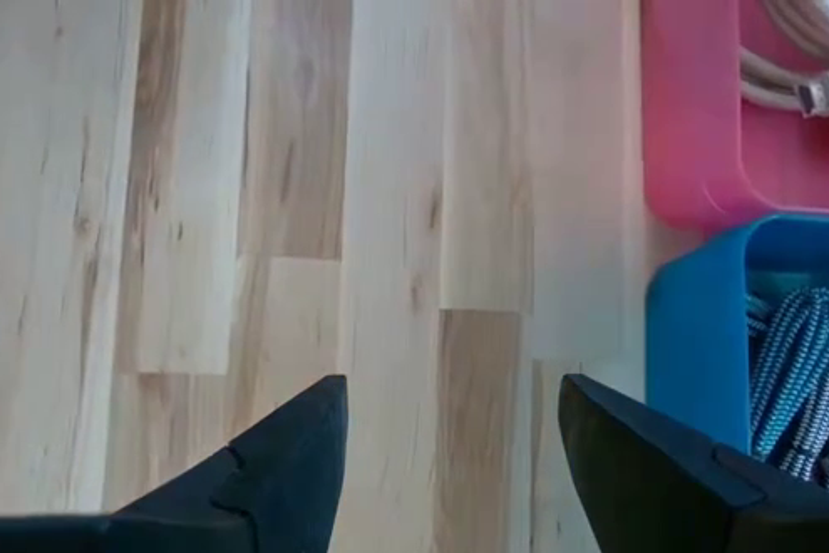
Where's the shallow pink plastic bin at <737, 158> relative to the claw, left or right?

right

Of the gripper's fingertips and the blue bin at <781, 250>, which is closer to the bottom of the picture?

the gripper's fingertips

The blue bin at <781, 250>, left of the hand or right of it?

right

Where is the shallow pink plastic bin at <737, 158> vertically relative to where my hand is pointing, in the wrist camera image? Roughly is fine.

35 mm up

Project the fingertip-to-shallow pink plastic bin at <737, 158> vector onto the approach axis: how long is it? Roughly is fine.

111 mm

